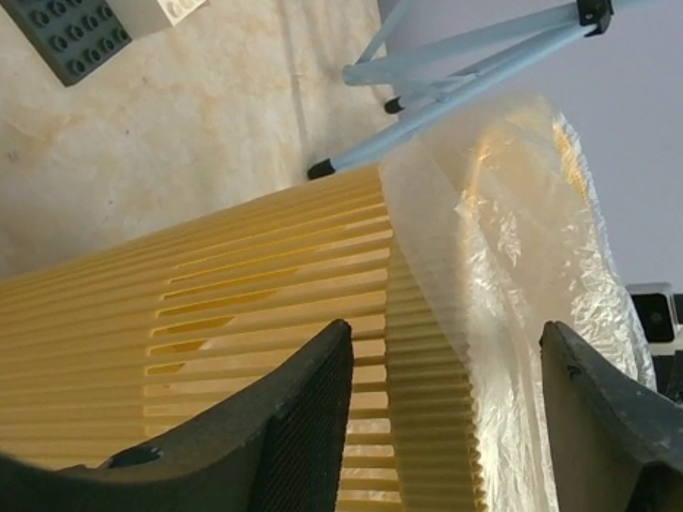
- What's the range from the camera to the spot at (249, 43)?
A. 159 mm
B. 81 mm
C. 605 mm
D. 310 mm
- C
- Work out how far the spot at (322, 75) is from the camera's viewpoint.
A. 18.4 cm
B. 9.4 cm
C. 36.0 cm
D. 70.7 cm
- D
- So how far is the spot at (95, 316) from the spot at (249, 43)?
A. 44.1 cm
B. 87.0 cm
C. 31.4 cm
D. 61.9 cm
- A
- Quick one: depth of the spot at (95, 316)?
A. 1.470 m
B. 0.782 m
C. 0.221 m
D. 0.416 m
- C
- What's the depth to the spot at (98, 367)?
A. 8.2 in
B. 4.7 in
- A
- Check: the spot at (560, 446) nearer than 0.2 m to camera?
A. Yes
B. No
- A
